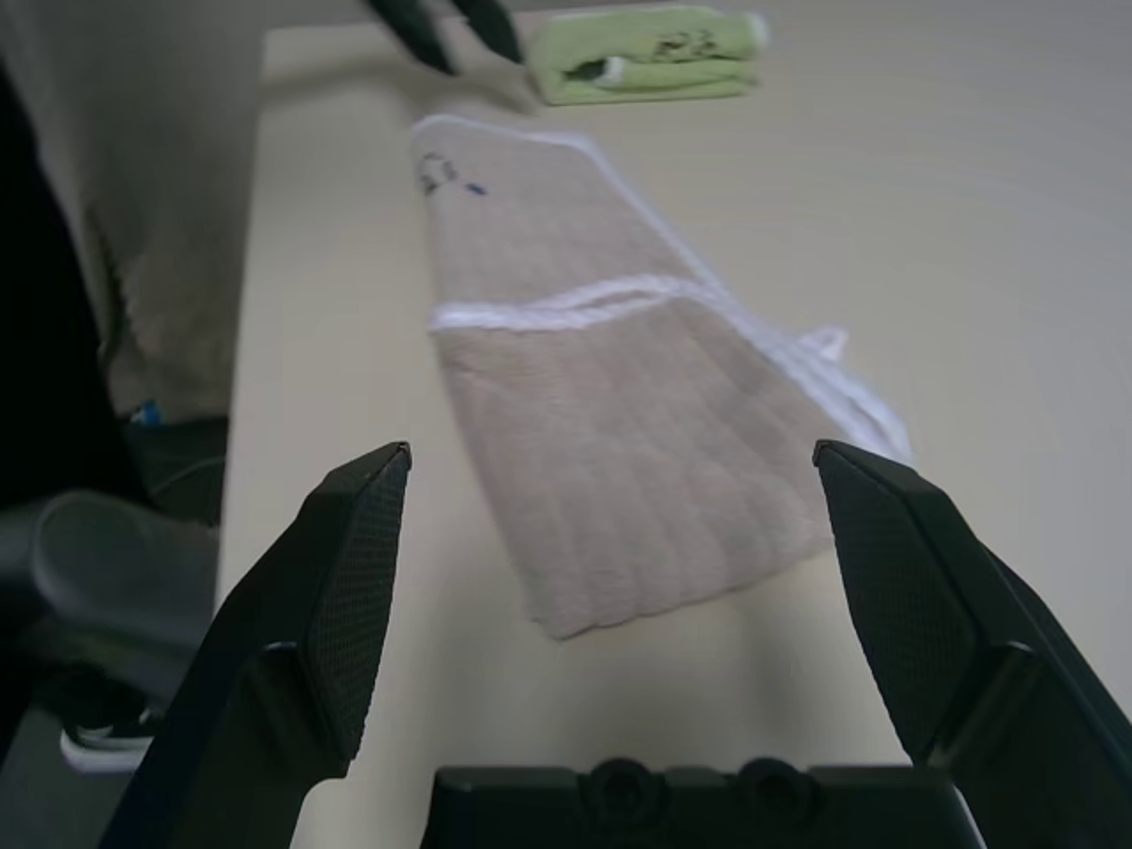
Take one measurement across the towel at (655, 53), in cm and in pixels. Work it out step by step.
Physical size ≈ 16.9 cm
Edges: (527, 61), (762, 48)
Size in pixels = √((762 - 527)² + (61 - 48)²) = 235 px
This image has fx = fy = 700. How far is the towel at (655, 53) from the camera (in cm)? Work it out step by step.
Distance = focal length · physical size / size in pixels = 700 · 16.9 / 235 = 50.3 cm
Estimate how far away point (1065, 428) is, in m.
0.242
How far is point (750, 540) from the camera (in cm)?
20.8
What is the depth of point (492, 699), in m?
0.183
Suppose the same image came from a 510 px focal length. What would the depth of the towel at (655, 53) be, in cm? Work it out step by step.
Distance = focal length · physical size / size in pixels = 510 · 16.9 / 235 = 36.7 cm
